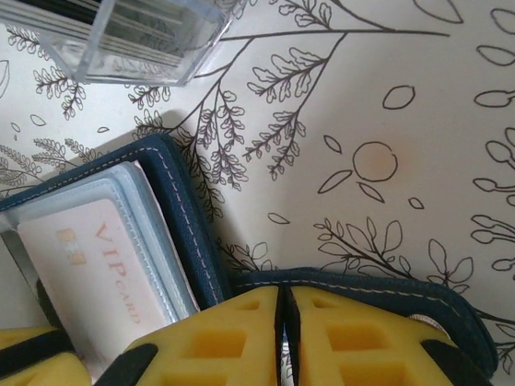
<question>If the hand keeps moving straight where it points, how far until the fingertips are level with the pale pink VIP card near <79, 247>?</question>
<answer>1.3 cm in the pointing direction.</answer>
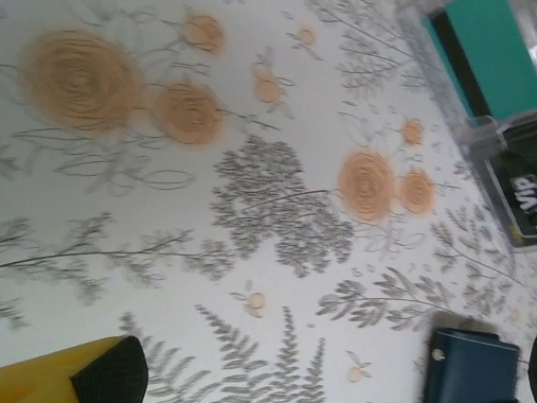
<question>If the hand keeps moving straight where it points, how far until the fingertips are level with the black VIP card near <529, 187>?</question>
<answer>19.3 cm in the pointing direction.</answer>
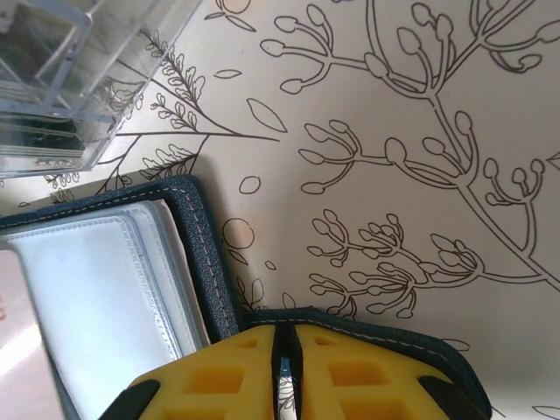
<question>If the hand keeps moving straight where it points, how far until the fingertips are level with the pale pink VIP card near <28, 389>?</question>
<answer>1.3 cm in the pointing direction.</answer>
